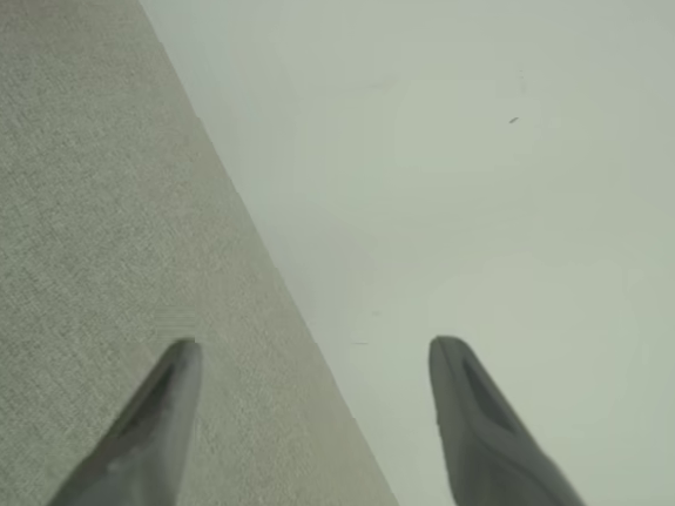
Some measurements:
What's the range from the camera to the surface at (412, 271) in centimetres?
67.7 cm.

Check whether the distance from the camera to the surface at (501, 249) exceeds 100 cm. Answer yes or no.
No.

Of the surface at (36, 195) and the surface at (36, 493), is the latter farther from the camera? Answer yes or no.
No.

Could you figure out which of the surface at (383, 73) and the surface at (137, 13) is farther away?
The surface at (383, 73).

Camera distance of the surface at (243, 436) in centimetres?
29.8 cm.

